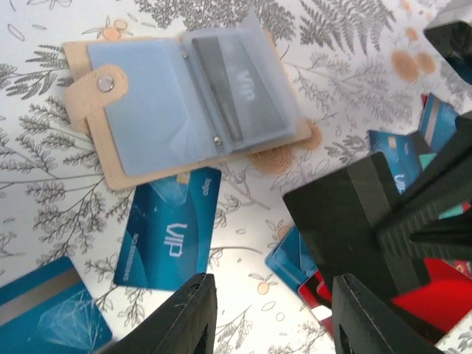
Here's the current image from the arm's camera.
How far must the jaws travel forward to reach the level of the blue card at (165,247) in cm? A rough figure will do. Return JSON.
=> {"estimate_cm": 9}
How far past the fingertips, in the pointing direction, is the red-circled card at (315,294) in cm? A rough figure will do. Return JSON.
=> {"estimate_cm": 10}
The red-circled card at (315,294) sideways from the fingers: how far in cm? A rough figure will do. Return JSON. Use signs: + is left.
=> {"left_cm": -3}
